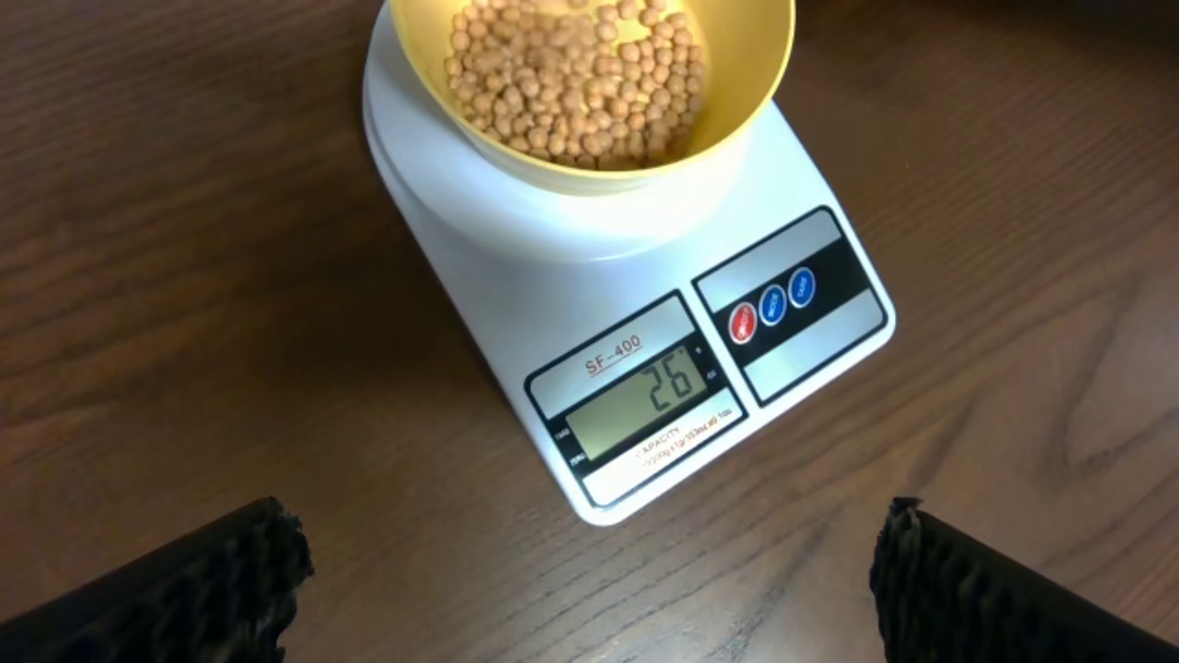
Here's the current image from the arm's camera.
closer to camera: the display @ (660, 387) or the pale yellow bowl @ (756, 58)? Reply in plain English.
The pale yellow bowl is in front.

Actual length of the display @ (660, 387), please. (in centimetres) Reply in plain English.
Approximately 5.1 centimeters.

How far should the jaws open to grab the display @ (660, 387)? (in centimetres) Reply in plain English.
1.8 centimeters, roughly.

